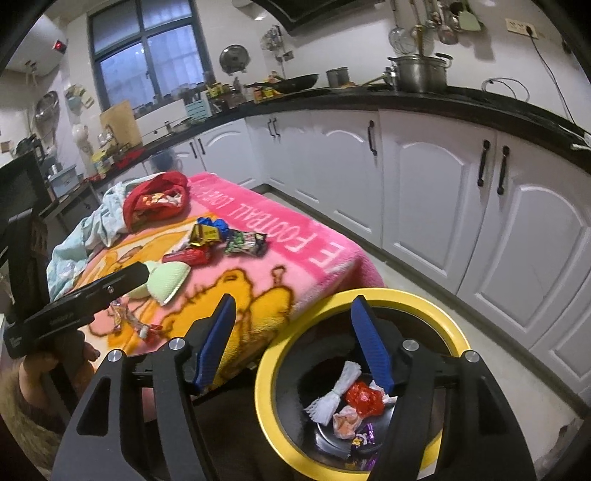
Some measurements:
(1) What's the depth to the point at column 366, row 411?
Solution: Maybe 0.318 m.
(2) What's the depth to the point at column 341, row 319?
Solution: Maybe 0.327 m.
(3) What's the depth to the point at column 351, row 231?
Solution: Maybe 1.159 m.
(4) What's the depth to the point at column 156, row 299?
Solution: Maybe 0.293 m.
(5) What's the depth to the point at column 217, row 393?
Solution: Maybe 0.239 m.
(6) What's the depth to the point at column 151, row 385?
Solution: Maybe 0.064 m.
